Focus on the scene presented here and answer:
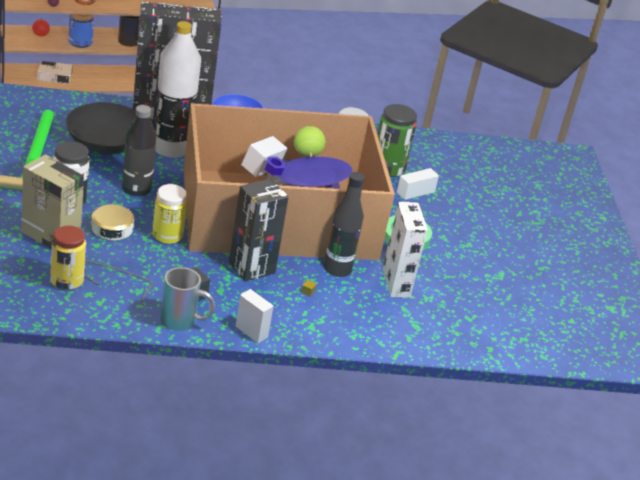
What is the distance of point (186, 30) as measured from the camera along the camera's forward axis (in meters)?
2.746

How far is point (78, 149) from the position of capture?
2.642 m

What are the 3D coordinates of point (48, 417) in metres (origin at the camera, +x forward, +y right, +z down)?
(3.272, -0.690, 0.451)

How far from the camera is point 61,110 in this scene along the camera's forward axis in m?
2.985

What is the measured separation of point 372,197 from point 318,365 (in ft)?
1.242

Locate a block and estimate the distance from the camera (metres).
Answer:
[417,183], 2.901 metres

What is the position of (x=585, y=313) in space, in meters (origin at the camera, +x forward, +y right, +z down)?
(2.676, 0.551, 0.153)

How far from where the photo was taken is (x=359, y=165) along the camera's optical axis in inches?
114.55

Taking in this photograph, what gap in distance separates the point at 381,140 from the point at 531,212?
382 millimetres

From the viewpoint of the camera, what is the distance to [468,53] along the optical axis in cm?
428.3

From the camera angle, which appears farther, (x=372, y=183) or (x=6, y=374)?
(x=6, y=374)

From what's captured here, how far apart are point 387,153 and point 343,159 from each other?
0.355 ft

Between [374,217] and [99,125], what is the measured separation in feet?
2.355

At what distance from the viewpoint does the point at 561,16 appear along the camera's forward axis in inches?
223.03

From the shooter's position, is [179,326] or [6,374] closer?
[179,326]

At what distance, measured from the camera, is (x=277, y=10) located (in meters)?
5.297

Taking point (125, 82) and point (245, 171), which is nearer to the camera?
point (245, 171)

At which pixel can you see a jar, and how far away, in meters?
(68,257), 2.425 meters

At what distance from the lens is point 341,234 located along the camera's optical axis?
8.470ft
